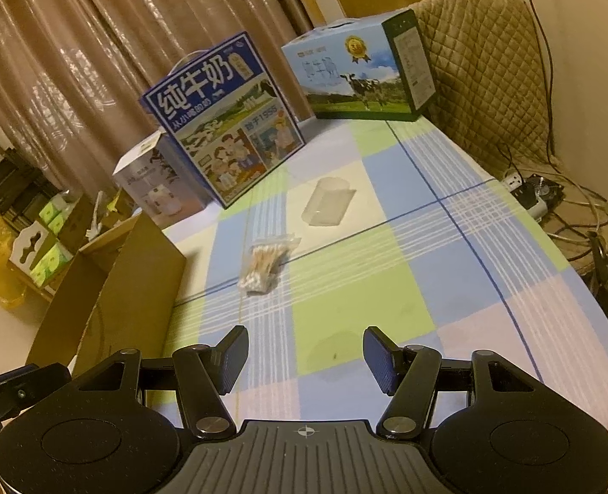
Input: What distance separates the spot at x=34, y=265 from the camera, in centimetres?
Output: 107.7 centimetres.
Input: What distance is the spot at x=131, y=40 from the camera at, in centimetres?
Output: 114.0 centimetres.
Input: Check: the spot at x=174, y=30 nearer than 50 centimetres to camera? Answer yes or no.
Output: No.
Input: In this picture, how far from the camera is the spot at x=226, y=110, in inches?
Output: 21.1 inches.
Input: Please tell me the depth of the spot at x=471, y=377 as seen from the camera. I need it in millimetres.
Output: 76 millimetres.
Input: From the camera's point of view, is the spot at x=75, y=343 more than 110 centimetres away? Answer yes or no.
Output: No.
